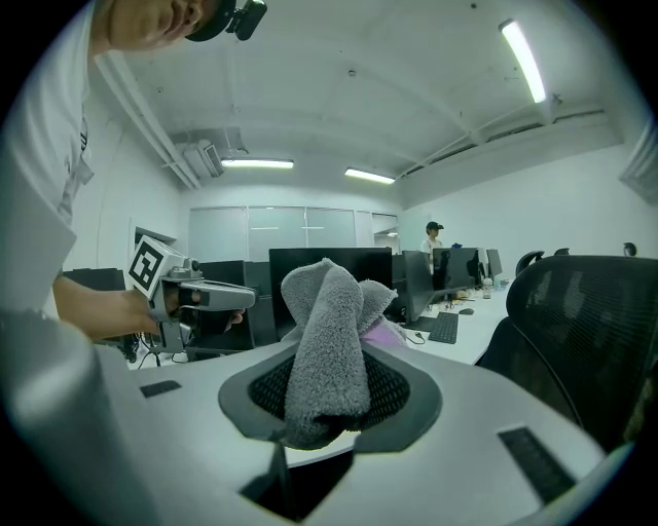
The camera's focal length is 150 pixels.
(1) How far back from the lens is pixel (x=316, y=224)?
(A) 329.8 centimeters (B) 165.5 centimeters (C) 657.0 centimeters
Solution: (A)
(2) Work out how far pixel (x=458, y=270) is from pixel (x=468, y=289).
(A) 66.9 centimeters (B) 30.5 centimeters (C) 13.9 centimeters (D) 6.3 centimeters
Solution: (B)
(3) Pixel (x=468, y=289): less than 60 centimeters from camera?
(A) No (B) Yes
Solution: (A)
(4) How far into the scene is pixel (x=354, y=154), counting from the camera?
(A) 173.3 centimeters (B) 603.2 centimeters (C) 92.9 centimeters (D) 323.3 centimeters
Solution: (D)
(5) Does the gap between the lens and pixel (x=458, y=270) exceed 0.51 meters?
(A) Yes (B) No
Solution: (A)
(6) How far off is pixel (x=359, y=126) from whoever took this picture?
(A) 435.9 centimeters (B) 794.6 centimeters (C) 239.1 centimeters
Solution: (C)
